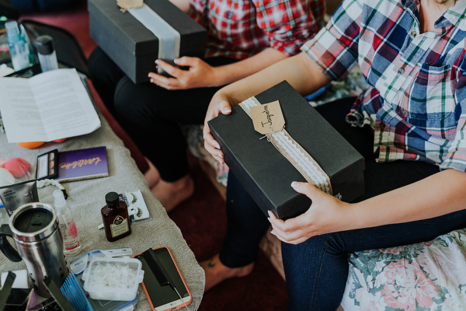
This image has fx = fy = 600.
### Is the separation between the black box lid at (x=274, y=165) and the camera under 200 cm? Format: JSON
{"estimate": true}

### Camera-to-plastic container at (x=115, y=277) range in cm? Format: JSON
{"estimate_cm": 105}

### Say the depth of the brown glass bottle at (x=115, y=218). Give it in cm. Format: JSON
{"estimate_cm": 113}

